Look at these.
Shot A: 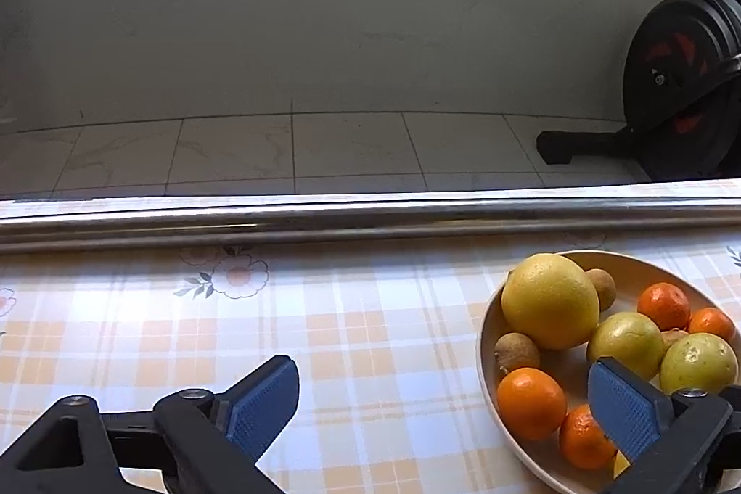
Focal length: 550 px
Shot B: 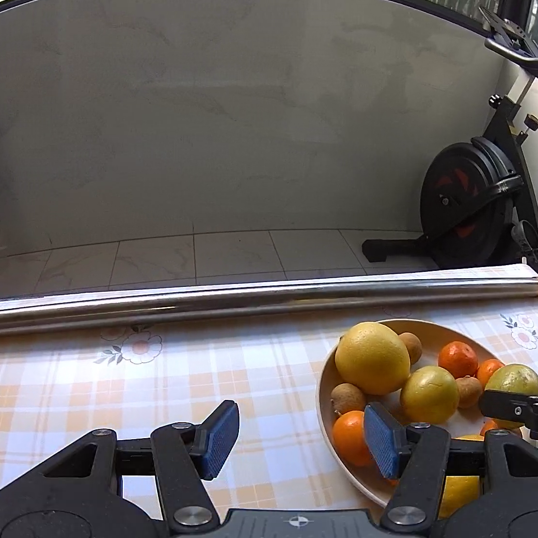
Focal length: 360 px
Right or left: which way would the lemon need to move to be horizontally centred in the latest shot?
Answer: left
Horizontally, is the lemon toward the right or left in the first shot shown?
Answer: right
